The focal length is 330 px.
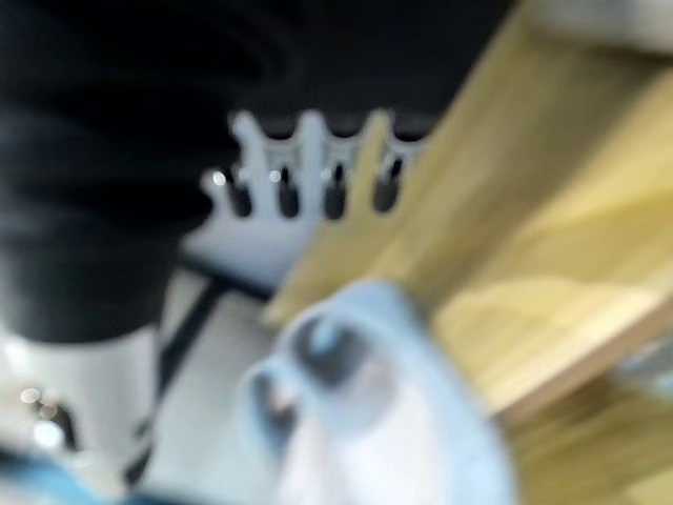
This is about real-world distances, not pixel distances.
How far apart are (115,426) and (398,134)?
0.463 ft

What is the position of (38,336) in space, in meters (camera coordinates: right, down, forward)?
(-0.074, 0.018, 0.087)

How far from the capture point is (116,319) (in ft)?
0.292

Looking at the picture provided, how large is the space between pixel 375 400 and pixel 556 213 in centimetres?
14.2

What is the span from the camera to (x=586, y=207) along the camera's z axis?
0.145m

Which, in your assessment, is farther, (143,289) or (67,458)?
(67,458)

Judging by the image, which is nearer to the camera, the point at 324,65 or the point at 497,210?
the point at 324,65

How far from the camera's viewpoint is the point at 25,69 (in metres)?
0.047

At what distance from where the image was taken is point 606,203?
0.139 metres

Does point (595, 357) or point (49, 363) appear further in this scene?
point (595, 357)

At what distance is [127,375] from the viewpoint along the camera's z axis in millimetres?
106

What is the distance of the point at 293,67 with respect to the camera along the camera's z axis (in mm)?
66

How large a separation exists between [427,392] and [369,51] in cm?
16.0

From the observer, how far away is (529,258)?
0.527 ft

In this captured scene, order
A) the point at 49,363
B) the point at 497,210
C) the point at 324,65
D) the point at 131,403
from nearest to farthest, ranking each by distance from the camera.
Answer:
the point at 324,65 → the point at 49,363 → the point at 131,403 → the point at 497,210

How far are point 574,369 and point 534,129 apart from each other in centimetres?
11.6

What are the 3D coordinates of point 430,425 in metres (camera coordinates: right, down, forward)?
(0.058, 0.083, 0.175)

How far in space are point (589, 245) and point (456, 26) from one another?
12.2cm

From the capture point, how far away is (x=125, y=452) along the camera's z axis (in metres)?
0.137

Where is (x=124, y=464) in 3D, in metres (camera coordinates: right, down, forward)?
(-0.083, 0.083, 0.142)

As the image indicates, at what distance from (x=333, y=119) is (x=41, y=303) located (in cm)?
8.5

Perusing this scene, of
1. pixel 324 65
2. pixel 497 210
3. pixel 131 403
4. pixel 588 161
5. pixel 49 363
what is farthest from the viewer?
pixel 497 210

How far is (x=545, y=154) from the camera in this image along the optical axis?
0.162m
